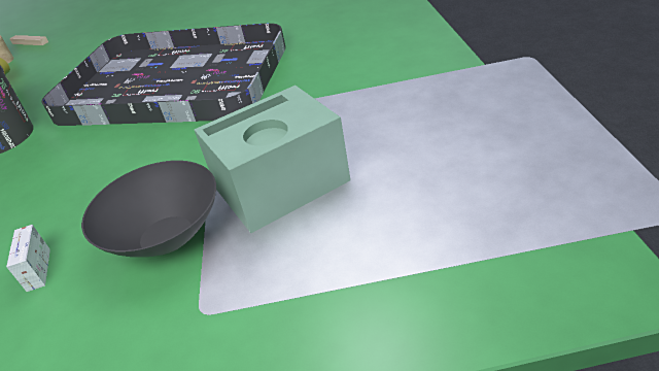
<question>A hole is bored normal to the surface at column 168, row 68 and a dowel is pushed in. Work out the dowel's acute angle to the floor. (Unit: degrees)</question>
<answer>Around 90 deg.</answer>
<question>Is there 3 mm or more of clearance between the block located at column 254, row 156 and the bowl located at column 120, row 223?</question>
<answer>Yes.</answer>
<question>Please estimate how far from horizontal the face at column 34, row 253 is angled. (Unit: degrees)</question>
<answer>Around 90 deg.</answer>
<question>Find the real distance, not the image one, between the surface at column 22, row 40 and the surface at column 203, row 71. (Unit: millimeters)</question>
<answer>Around 469 mm.</answer>
